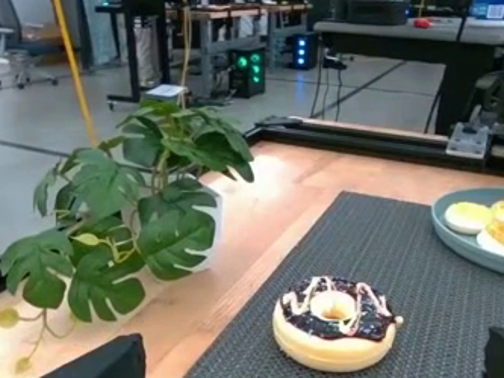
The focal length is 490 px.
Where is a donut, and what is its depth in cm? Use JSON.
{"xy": [338, 322], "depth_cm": 31.8}
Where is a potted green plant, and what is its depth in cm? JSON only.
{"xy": [132, 207], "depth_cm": 34.9}
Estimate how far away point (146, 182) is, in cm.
36.2
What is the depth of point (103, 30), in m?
5.154
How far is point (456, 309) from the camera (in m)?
0.384
